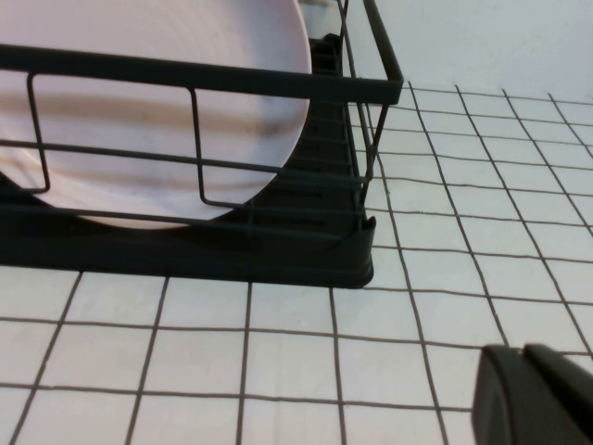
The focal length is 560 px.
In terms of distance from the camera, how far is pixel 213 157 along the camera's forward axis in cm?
35.0

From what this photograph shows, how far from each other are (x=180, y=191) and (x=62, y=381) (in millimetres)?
134

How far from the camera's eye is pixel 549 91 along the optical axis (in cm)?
59.8

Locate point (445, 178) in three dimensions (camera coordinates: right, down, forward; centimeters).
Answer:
(13.0, -4.2, 46.7)

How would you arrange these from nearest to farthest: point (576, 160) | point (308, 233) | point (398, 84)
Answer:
point (398, 84) < point (308, 233) < point (576, 160)

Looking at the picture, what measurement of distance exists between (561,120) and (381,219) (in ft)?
0.898

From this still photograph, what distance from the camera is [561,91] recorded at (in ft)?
1.963

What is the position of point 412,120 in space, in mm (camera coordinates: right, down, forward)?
(117, -102, 531)

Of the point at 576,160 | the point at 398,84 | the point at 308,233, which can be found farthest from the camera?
the point at 576,160

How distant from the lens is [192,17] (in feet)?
1.090

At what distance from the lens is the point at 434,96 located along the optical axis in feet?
1.876

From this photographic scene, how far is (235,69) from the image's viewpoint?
261mm

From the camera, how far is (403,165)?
0.473 meters

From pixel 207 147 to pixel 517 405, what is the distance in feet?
0.935

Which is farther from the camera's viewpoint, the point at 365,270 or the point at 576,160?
the point at 576,160

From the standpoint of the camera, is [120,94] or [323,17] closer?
[120,94]

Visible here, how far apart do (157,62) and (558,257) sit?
311mm

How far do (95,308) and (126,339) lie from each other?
0.096ft

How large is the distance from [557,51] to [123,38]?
17.36 inches

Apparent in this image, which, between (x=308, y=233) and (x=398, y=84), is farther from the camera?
(x=308, y=233)

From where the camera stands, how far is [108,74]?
0.262 meters

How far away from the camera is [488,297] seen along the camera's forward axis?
1.206 feet

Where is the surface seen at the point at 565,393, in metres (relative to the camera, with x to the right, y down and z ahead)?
(0.045, 0.027, 0.092)
